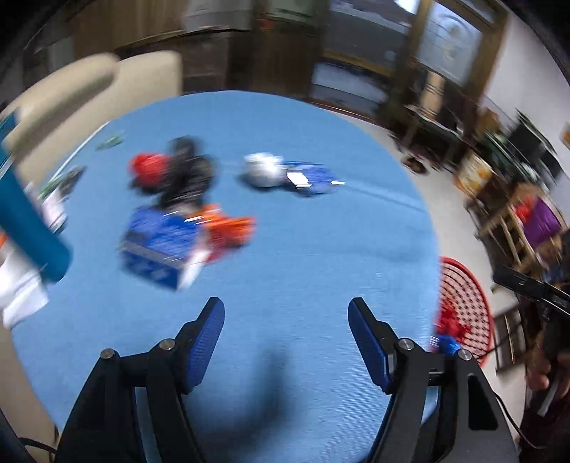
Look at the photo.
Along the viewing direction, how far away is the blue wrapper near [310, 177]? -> Around 30.9 centimeters.
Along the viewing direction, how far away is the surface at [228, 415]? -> Around 14.6 centimeters.
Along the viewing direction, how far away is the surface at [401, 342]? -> Around 7.3 centimeters.
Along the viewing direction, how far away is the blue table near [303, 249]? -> Around 26.0 centimeters.
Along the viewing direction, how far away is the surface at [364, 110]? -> Around 237.4 centimeters.
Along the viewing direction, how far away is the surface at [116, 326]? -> Around 17.0 centimeters.
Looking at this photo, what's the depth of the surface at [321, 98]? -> Around 239.3 centimeters.
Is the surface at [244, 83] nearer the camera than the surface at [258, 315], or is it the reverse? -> The surface at [258, 315].
